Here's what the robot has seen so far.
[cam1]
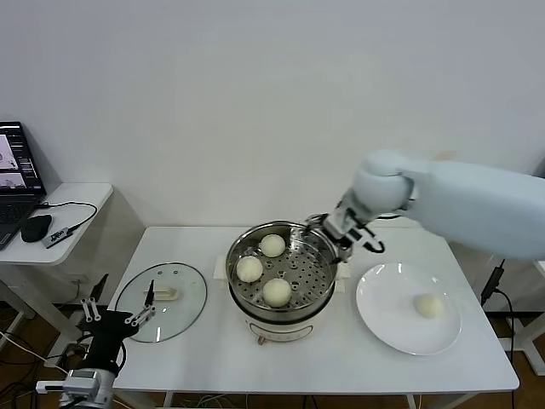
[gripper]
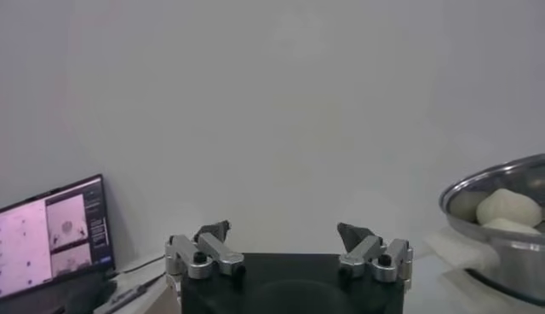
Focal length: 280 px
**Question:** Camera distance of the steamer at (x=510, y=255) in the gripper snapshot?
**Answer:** The scene depth at the steamer at (x=510, y=255) in the gripper snapshot is 277 mm.

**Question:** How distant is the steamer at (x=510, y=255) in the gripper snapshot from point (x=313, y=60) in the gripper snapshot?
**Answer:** Going straight from point (x=313, y=60) in the gripper snapshot to the steamer at (x=510, y=255) in the gripper snapshot covers 524 mm.

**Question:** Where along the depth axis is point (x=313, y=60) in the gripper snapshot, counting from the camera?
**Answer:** The camera is separated from point (x=313, y=60) in the gripper snapshot by 662 mm.

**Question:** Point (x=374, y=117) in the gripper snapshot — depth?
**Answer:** From where the picture was taken, point (x=374, y=117) in the gripper snapshot is about 655 mm away.

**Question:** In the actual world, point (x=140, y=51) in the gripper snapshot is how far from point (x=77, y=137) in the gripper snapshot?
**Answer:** Going straight from point (x=140, y=51) in the gripper snapshot to point (x=77, y=137) in the gripper snapshot covers 284 mm.

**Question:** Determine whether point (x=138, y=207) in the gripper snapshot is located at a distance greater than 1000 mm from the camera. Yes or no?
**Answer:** no

